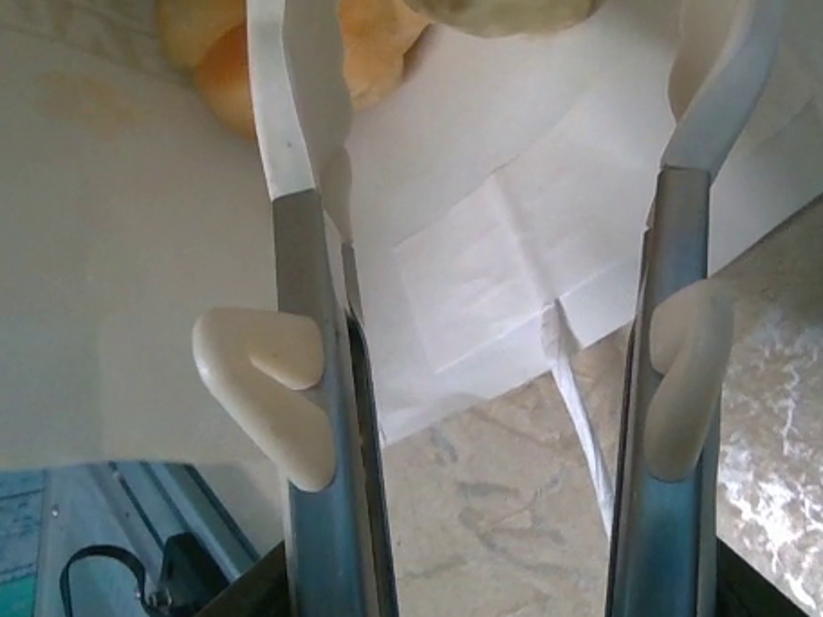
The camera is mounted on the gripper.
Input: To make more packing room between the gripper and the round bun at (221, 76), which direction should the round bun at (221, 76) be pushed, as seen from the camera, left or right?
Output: left
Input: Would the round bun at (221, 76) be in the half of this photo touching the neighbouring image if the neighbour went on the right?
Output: no
